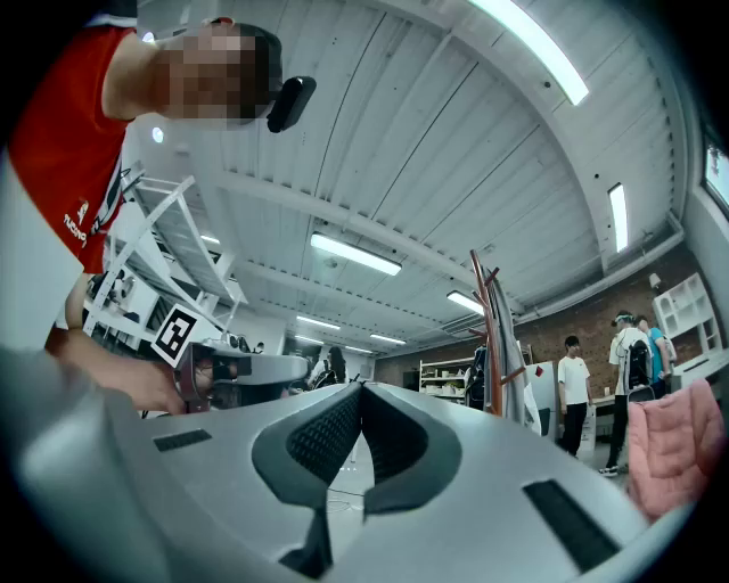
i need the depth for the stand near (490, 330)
approximately 21.6 inches
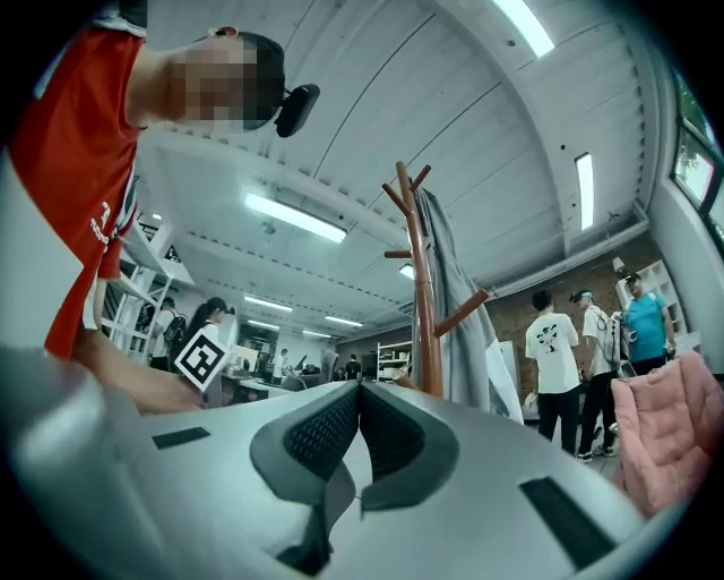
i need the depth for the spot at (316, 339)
approximately 196.1 inches
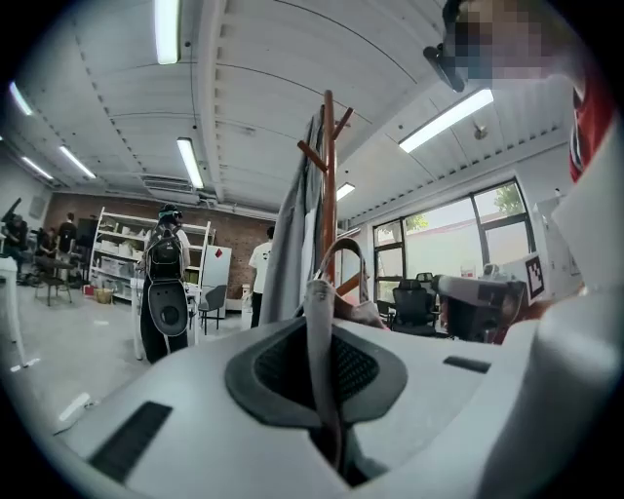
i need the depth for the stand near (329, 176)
approximately 12.7 inches
